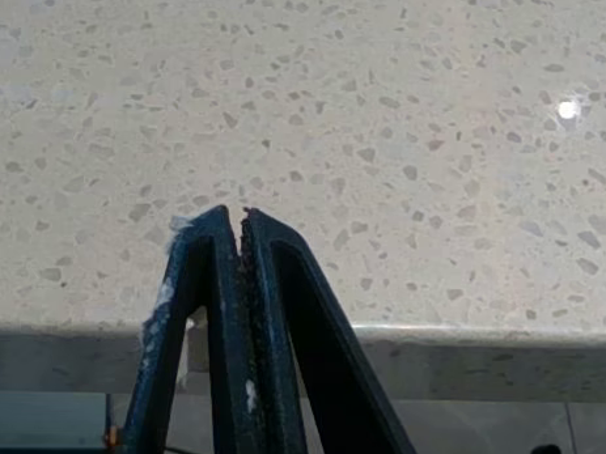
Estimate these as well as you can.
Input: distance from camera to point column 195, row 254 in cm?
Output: Approx. 12.7 cm
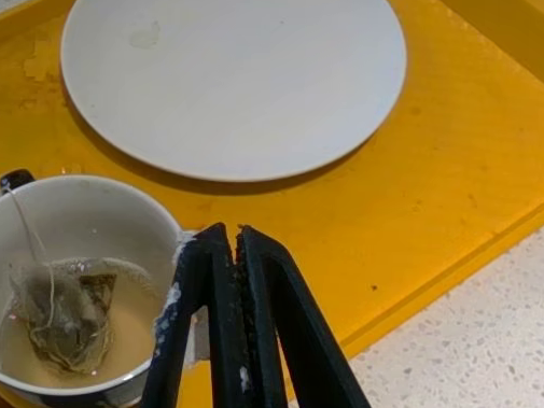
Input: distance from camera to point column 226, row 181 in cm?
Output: Approx. 37.6 cm
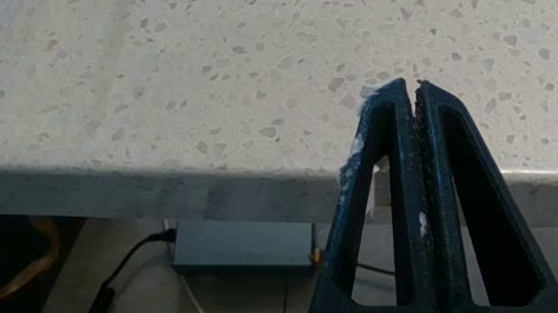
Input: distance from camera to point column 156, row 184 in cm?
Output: Approx. 19.5 cm
